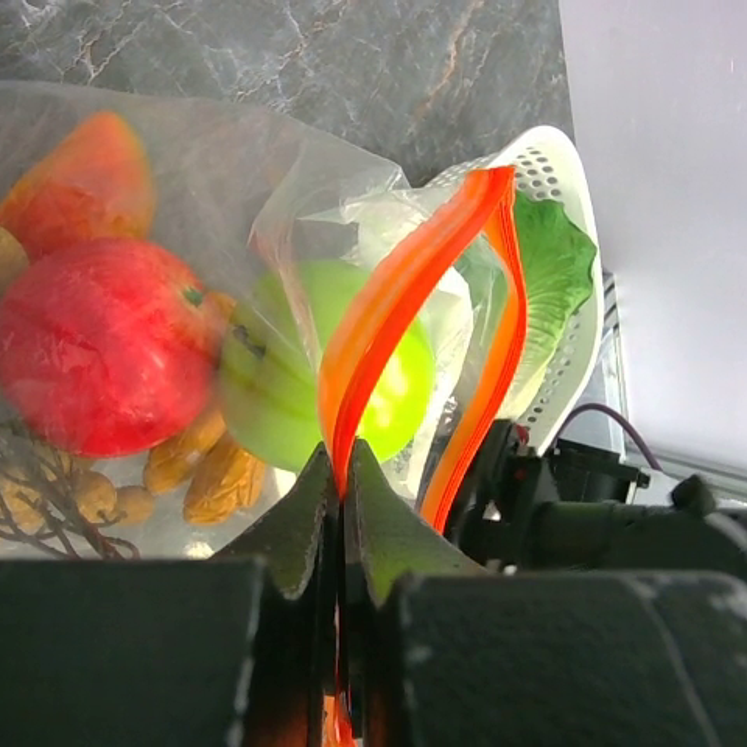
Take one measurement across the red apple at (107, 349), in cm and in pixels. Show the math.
Real size ≈ 8.1 cm
Opposite edges: (56, 253), (157, 443)
Size in the image = √((157 − 56)² + (443 − 253)²) = 215 px
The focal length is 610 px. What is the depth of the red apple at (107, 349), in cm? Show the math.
Distance from the camera = focal length × real size / size in the image = 610 × 8.1 / 215 = 23.0 cm
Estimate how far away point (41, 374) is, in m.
0.218
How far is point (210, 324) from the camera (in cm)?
24.7
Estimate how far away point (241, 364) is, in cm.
24.3
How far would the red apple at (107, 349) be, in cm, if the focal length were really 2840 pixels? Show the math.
Distance from the camera = focal length × real size / size in the image = 2840 × 8.1 / 215 = 107.0 cm
